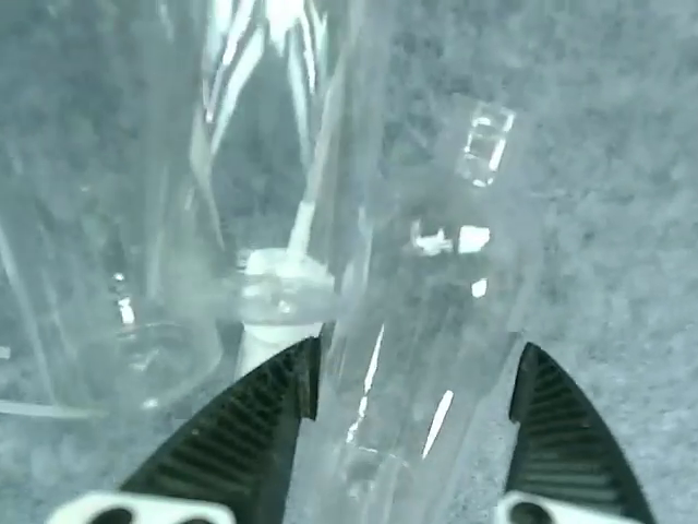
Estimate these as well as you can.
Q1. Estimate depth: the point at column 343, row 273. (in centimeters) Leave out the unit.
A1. 12.9

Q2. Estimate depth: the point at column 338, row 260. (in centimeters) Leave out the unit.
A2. 12.8

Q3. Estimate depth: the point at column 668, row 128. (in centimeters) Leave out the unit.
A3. 11.5

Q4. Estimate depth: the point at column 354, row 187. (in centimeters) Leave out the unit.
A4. 12.1

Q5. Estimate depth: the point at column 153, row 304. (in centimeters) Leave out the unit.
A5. 13.4

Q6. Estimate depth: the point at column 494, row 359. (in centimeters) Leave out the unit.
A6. 13.3

